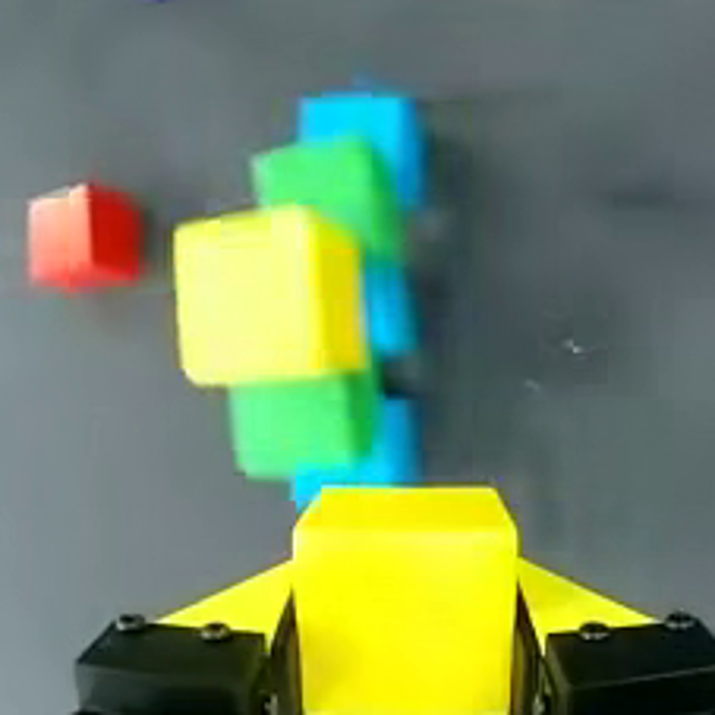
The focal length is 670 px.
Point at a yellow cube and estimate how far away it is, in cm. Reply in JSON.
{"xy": [266, 278], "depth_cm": 12.5}
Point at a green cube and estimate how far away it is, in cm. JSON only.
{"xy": [335, 177], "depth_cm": 15.4}
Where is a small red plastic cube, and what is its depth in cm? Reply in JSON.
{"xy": [83, 225], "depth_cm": 20.3}
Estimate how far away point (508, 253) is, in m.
0.205
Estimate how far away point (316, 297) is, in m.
0.124
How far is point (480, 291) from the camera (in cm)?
20.6
